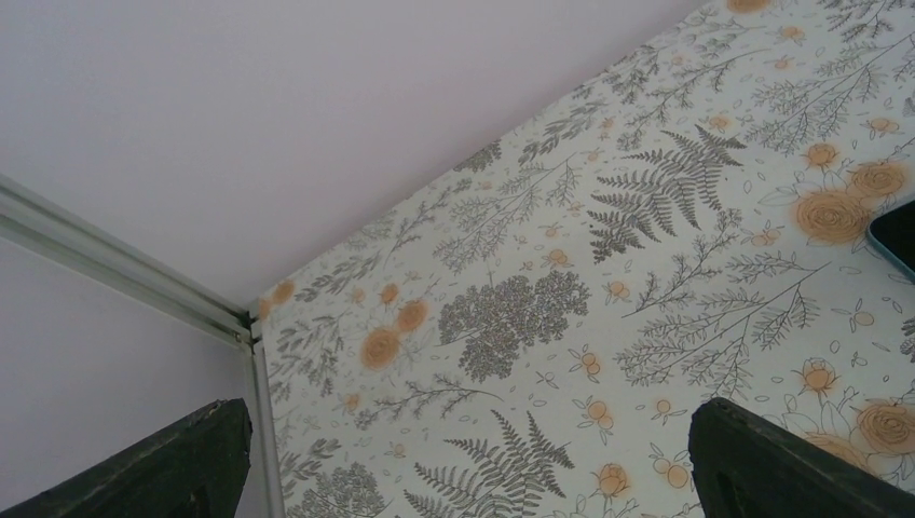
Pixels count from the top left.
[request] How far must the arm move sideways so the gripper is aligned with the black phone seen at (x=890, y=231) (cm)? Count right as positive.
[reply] 27.1
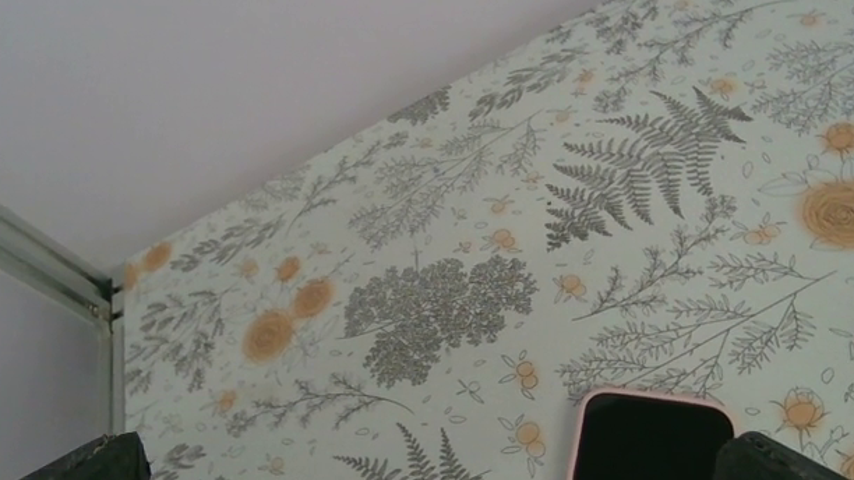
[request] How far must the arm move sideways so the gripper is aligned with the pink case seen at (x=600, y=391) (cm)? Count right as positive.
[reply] 9.4
